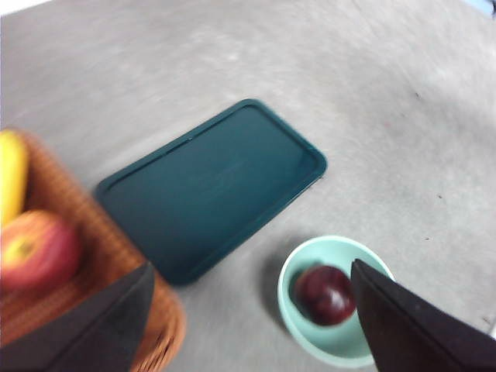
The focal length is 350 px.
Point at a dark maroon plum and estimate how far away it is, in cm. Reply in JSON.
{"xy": [322, 294], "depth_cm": 33.3}
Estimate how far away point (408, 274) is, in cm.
41.5
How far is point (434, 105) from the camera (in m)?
0.580
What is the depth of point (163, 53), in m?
0.553
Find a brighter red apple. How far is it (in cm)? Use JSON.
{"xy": [40, 244], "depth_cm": 29.7}
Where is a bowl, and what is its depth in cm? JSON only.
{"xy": [339, 345], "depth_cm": 34.9}
